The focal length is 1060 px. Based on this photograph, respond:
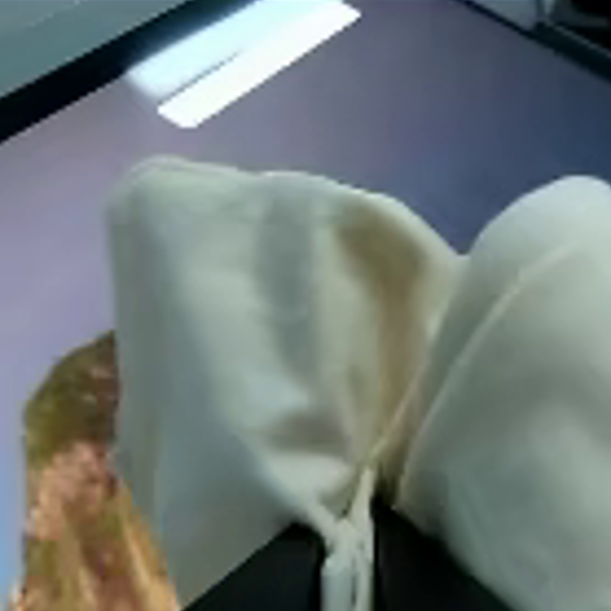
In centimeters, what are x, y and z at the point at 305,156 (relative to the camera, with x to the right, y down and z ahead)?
(0.0, -12.9, 92.7)

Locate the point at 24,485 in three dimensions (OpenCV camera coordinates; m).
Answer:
(-0.180, 0.115, 0.675)

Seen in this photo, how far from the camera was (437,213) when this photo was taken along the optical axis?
892mm

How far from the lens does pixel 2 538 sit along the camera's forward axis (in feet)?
2.130

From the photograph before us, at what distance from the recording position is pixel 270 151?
925 millimetres

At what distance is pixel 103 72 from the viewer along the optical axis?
38.43 inches

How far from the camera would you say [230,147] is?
923mm

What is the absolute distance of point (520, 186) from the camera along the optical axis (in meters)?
0.925

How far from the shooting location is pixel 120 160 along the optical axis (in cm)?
89.8

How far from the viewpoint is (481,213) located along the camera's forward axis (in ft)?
2.937

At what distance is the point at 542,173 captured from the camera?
941 mm

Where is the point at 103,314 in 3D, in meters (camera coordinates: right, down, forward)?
(-0.148, 0.007, 0.782)
